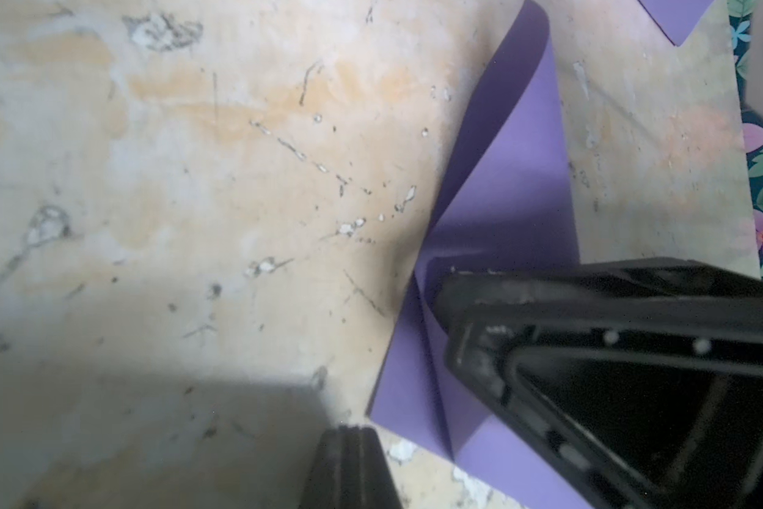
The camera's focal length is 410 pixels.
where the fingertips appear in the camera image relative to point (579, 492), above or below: above
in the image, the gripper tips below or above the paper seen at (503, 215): below
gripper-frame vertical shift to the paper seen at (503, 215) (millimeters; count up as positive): 31
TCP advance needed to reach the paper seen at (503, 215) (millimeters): 51
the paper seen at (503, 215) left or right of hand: right
